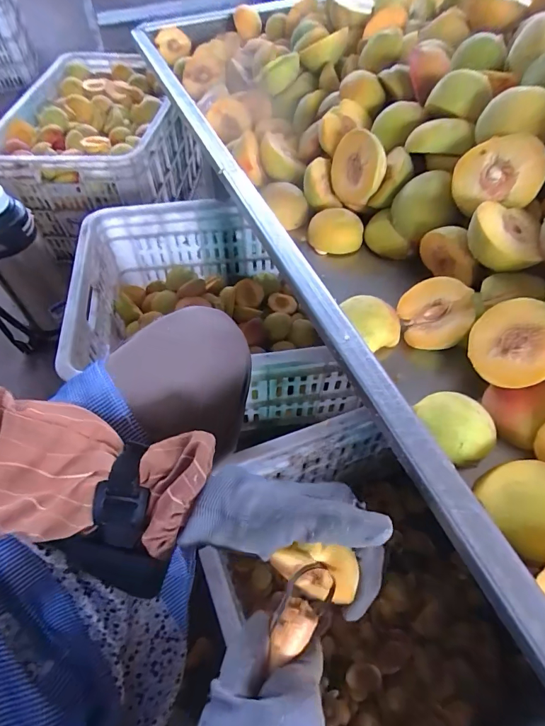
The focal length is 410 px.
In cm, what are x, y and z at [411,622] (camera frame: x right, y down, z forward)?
(17.7, 33.6, 51.1)

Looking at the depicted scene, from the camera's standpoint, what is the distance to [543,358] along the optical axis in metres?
0.278

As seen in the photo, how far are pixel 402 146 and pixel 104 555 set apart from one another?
0.448 metres

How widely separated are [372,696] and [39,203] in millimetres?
1003

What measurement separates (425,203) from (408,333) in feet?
0.414

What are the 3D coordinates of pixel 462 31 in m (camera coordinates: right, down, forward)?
(0.224, -0.392, 0.512)

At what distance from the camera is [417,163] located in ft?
1.332

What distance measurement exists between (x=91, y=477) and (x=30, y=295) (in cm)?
60.6

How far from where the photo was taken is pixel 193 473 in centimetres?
25.4

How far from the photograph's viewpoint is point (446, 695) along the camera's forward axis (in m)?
0.458

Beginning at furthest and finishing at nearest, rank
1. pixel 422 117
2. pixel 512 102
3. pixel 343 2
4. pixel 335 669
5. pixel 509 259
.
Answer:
pixel 343 2, pixel 335 669, pixel 422 117, pixel 512 102, pixel 509 259

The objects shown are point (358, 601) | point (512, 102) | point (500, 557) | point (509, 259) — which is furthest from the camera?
point (512, 102)

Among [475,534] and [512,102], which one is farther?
[512,102]

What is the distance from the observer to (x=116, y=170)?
0.774 m

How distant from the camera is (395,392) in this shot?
0.269m

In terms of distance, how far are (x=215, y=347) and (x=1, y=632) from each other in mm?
251

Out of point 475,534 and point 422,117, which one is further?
point 422,117

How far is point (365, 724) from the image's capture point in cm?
44.2

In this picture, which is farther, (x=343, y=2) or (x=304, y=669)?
(x=343, y=2)

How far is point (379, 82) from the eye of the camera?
1.507ft

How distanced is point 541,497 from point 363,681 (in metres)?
0.371

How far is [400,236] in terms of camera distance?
411mm

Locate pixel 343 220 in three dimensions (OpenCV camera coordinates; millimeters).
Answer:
(71, -142, 421)
